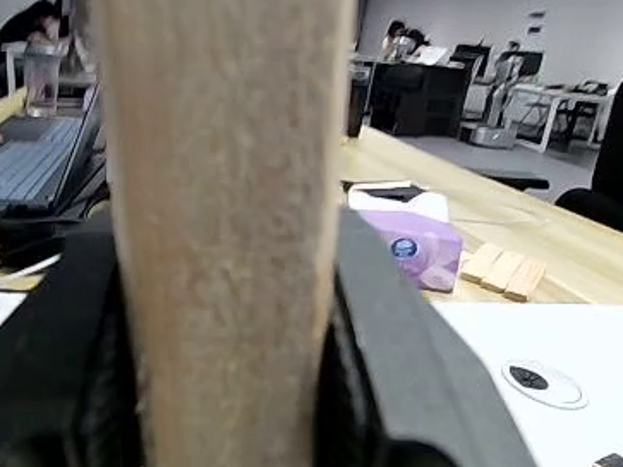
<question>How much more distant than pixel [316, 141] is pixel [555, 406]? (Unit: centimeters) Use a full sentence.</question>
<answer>Pixel [555, 406] sits deeper in the scene than pixel [316, 141], by 38.4 cm.</answer>
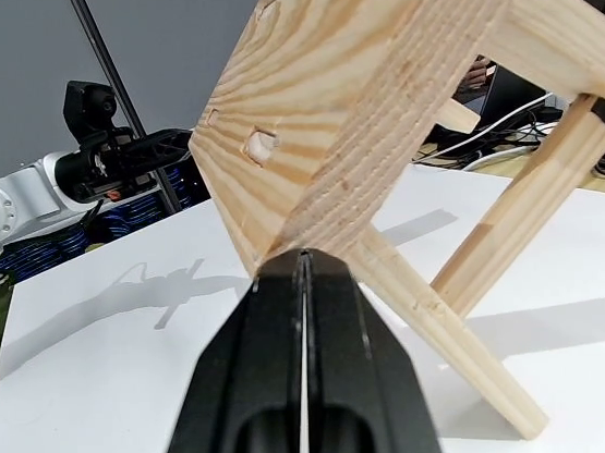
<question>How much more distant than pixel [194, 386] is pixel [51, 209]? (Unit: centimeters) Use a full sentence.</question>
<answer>Pixel [51, 209] sits deeper in the scene than pixel [194, 386], by 26.2 cm.</answer>
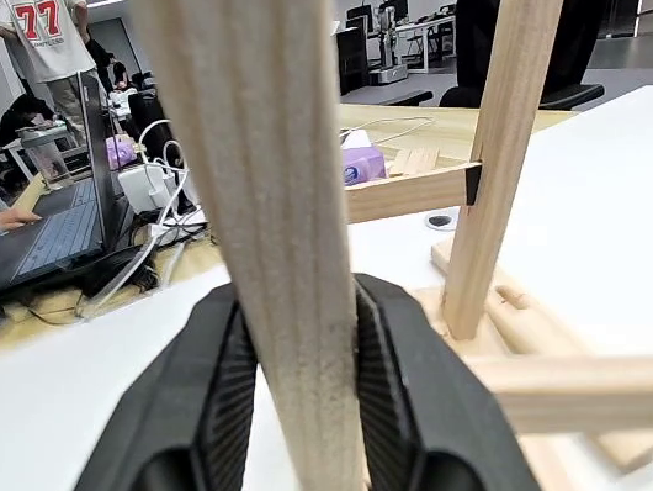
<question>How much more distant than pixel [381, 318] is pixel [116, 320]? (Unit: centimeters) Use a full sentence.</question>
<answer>Pixel [116, 320] sits deeper in the scene than pixel [381, 318], by 30.6 cm.</answer>
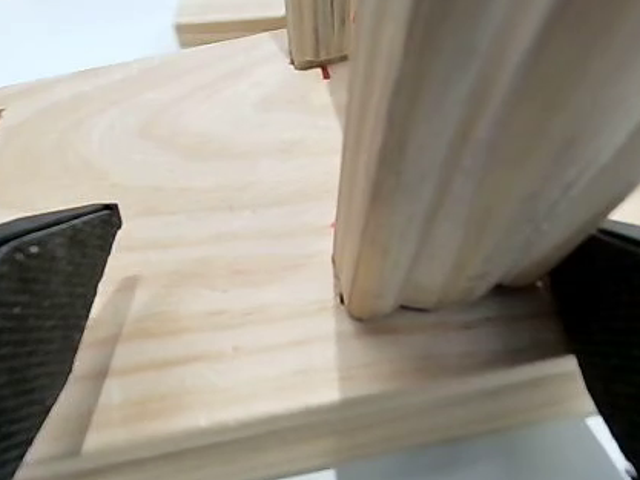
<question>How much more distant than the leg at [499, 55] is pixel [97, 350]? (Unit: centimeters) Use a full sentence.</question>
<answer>Pixel [97, 350] sits deeper in the scene than the leg at [499, 55], by 4.4 cm.</answer>
